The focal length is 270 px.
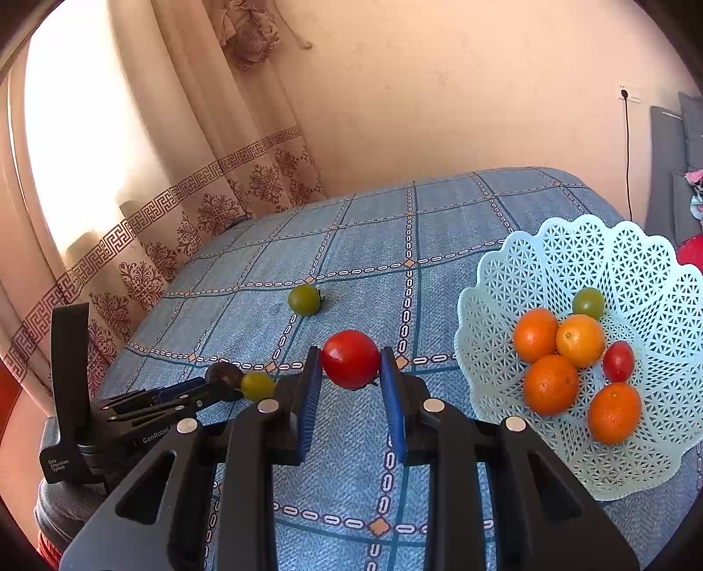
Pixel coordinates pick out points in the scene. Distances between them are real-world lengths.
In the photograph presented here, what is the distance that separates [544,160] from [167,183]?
132.3cm

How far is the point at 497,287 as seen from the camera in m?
0.185

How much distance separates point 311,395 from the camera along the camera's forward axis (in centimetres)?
9.1

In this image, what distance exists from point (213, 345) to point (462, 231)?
1.116 feet

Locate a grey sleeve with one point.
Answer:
(57,514)

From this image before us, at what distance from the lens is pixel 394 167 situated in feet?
3.484

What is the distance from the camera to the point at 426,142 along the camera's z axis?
3.120ft

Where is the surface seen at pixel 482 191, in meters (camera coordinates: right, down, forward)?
(0.215, -0.156, 0.375)

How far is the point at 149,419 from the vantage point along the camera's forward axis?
123 mm

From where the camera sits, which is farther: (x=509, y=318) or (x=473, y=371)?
(x=509, y=318)

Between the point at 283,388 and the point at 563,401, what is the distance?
6.00 inches

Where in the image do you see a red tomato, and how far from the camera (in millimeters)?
[350,358], 117 millimeters

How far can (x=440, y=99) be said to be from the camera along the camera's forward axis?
81.1 cm

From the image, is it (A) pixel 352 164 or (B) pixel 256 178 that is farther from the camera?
(A) pixel 352 164

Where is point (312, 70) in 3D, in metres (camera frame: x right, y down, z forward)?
(-0.147, -0.898, 0.838)

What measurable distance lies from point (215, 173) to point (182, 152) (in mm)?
119

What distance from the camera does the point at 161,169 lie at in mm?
490

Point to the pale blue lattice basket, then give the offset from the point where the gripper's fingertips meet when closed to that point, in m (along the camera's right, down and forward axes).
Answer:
(571, 245), offset (0.195, -0.074, 0.046)

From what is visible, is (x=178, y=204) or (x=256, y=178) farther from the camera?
(x=256, y=178)

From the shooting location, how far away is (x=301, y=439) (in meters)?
0.069
